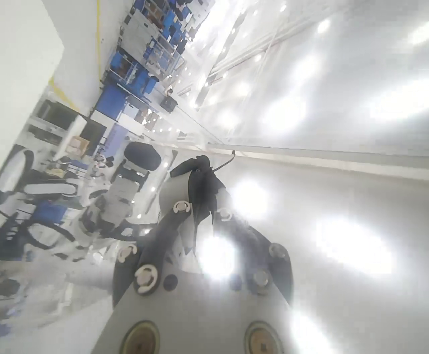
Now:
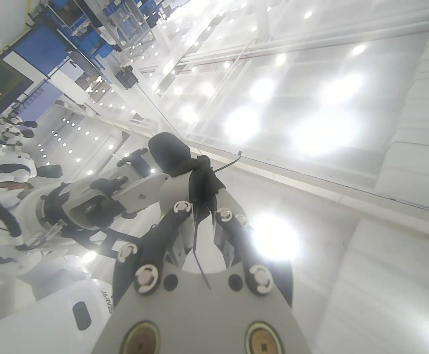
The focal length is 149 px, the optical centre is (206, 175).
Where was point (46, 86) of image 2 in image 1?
[117, 128]
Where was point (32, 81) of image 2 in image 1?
[106, 127]
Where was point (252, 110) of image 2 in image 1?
[296, 95]
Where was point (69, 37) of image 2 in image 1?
[125, 86]
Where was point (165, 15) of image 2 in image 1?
[191, 37]
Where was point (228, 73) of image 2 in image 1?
[261, 65]
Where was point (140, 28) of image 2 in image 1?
[172, 58]
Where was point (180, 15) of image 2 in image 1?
[205, 32]
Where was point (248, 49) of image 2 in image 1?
[280, 32]
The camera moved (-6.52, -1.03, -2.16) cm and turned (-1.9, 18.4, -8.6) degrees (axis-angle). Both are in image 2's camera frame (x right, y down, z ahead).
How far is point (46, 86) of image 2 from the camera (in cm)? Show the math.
In image 1: (117, 128)
Lens distortion: small
Corrected for the turn = (117, 128) rotated by (1.9, -18.4, 8.6) degrees = (44, 86)
Parallax in x = 44 - 46 = -2 px, too small to triangulate
Estimated depth ~ 463.9 cm
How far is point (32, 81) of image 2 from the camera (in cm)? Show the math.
In image 1: (106, 127)
Lens distortion: small
Corrected for the turn = (106, 127) rotated by (1.9, -18.4, 8.6) degrees = (25, 80)
Parallax in x = 25 - 32 = -7 px, too small to triangulate
Estimated depth ~ 226.6 cm
